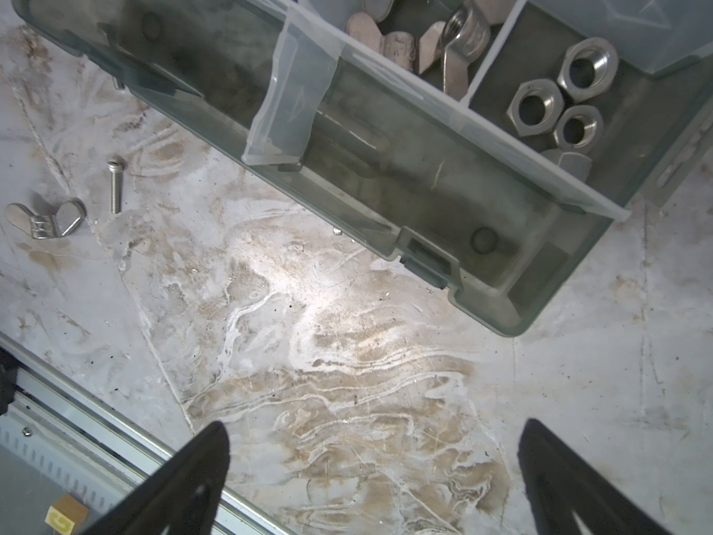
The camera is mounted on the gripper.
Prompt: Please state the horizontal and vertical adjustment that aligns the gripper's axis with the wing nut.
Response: left: 24.6 cm / up: 1.5 cm

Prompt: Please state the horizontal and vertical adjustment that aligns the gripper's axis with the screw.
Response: left: 18.6 cm / up: 3.8 cm

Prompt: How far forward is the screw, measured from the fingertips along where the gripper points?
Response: 16.0 cm

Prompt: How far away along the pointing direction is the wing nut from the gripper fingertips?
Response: 15.7 cm

